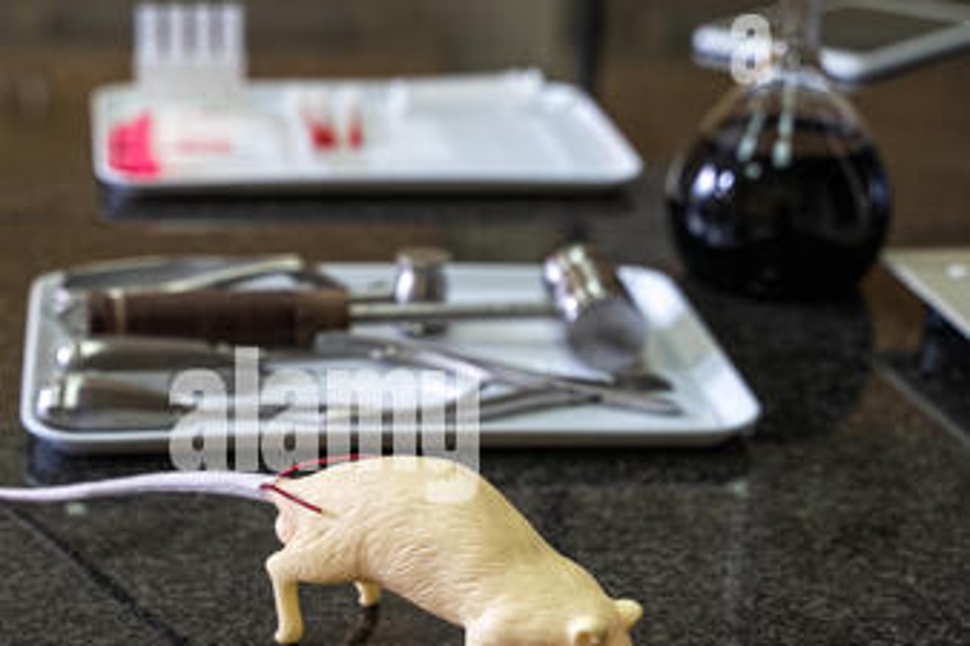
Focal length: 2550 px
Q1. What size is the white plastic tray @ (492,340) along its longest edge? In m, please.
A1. 0.296 metres

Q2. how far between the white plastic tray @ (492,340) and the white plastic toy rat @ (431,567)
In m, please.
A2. 0.299 metres

